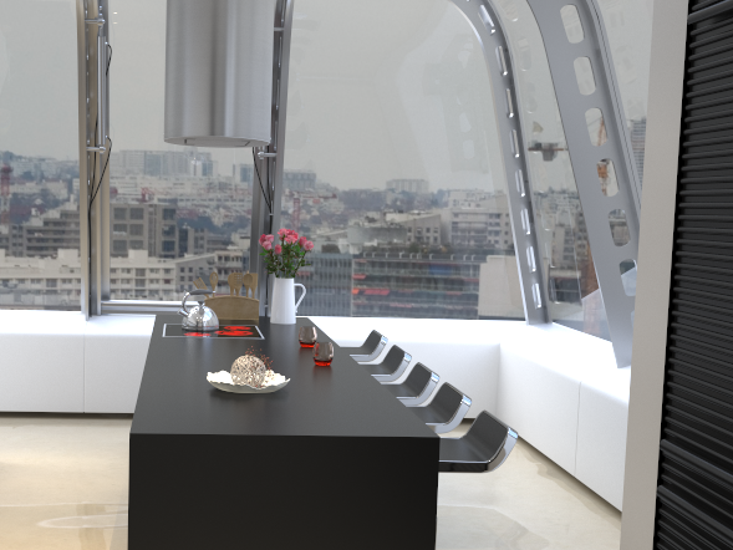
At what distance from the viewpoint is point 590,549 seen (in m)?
5.35

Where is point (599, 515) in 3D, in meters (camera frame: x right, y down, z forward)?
(1.23, 1.28, 5.96)

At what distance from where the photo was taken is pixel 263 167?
792cm

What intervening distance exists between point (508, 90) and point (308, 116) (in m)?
1.46

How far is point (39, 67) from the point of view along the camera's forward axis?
7.64m

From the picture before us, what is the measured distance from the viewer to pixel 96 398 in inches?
309

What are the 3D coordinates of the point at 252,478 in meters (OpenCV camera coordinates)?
(-0.37, 0.66, 3.52)

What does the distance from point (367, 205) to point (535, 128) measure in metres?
1.34

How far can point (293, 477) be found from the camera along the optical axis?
140 inches

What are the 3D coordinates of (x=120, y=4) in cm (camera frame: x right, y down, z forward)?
(-169, -186, 752)

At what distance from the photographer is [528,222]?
8521 millimetres

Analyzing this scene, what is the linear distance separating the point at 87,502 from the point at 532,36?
4175mm

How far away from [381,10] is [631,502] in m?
5.27

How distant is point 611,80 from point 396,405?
2993 mm

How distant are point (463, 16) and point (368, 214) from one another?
5.18ft

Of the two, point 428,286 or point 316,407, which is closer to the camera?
point 316,407

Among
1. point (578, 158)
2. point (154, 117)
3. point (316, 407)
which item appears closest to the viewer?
point (316, 407)

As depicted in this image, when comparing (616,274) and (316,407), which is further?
(616,274)

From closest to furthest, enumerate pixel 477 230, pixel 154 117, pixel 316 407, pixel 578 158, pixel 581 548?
pixel 316 407 < pixel 581 548 < pixel 578 158 < pixel 154 117 < pixel 477 230

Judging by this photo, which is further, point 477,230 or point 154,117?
point 477,230

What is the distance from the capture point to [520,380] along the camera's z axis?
7742 mm

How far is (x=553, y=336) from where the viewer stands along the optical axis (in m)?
7.97

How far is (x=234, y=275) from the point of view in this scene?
23.2 feet
